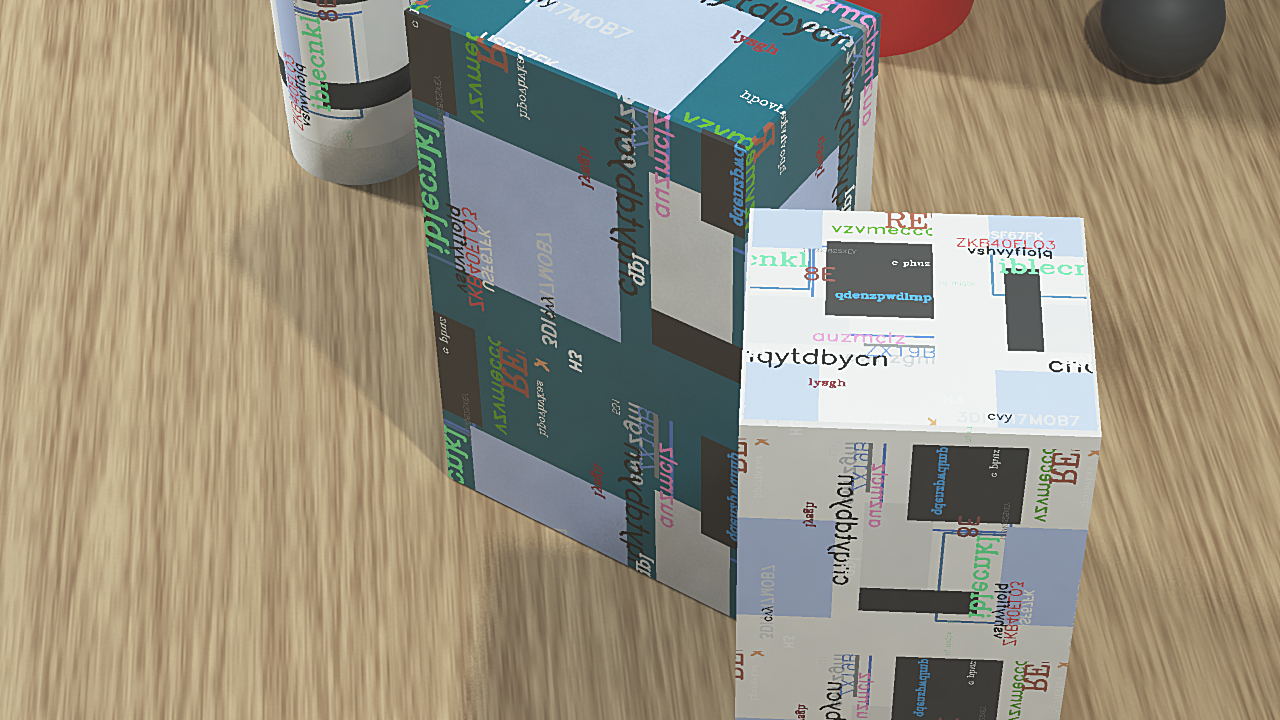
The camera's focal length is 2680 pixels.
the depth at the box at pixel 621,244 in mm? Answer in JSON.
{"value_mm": 645}
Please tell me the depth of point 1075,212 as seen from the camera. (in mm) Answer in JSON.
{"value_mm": 829}
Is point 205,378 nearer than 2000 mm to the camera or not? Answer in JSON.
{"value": true}
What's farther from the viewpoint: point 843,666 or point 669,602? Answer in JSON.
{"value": "point 669,602"}
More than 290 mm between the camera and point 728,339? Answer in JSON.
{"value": true}
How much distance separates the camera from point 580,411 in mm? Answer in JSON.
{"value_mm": 697}
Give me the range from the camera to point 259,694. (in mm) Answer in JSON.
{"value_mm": 699}
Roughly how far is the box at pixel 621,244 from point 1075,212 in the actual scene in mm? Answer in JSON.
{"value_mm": 231}
